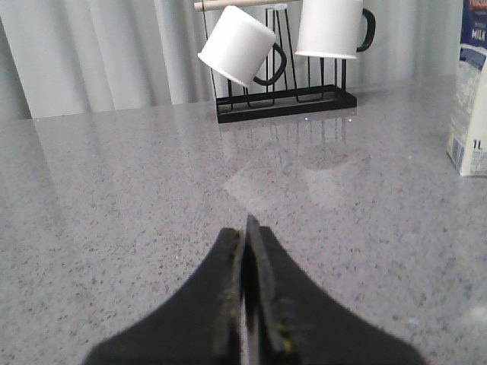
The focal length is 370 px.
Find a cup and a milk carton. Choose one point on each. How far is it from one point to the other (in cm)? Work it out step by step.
Cup: at (237, 47), depth ≈ 52.6 cm
Milk carton: at (467, 140), depth ≈ 33.4 cm
Offset in the image plane ≈ 25.2 cm
Depth offset = 52.6 - 33.4 = 19.2 cm
Straight-line distance = √(offset in the image plane² + depth offset²) = √(25.2² + 19.2²) = 31.7 cm
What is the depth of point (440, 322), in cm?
19.9
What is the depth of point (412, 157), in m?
0.399
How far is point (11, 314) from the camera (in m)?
0.238
